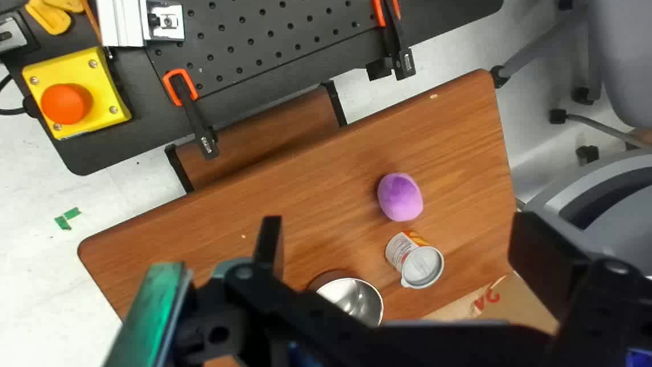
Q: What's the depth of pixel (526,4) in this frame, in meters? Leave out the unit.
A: 1.361
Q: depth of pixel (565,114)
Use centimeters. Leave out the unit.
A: 145.7
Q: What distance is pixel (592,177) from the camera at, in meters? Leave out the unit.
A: 1.023
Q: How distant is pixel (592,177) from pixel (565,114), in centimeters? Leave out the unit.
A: 52.2
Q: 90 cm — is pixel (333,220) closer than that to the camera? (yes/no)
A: yes
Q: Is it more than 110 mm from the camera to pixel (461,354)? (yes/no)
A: no
